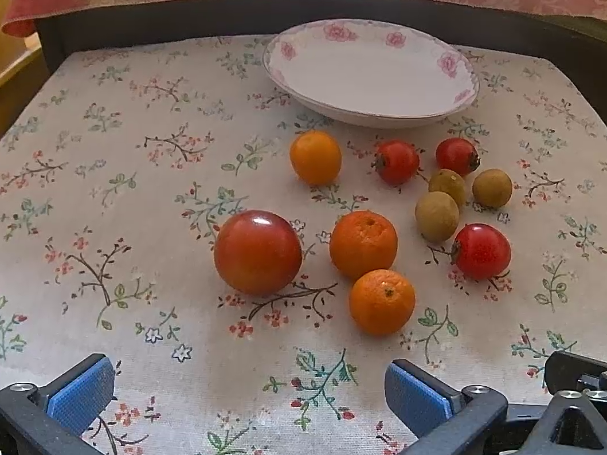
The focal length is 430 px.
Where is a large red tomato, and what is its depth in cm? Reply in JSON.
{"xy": [258, 250], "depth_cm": 19.7}
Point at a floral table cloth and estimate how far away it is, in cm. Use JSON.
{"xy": [76, 245], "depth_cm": 24.8}
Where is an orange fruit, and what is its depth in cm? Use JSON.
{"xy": [363, 240], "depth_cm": 20.6}
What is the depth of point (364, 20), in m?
0.391
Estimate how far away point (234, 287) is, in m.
0.208
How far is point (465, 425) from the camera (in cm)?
7.6
